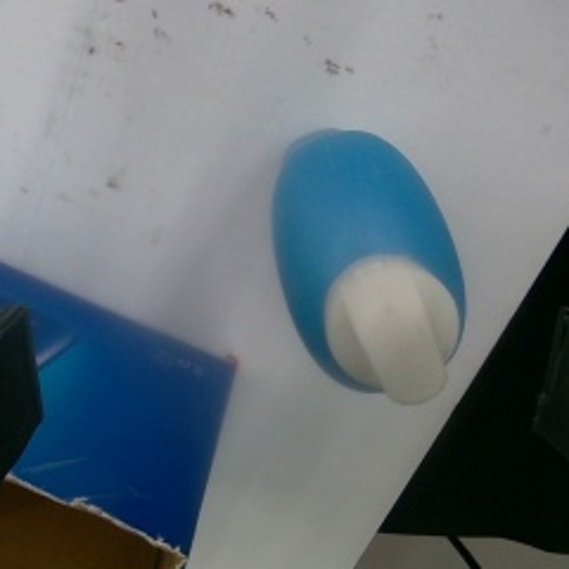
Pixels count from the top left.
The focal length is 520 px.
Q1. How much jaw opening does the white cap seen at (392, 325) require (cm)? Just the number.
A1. 3.3

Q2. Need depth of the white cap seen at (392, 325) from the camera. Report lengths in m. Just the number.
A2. 0.121

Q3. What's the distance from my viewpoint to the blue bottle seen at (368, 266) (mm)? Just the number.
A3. 130

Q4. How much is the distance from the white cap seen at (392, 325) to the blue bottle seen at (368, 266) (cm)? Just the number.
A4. 1.7

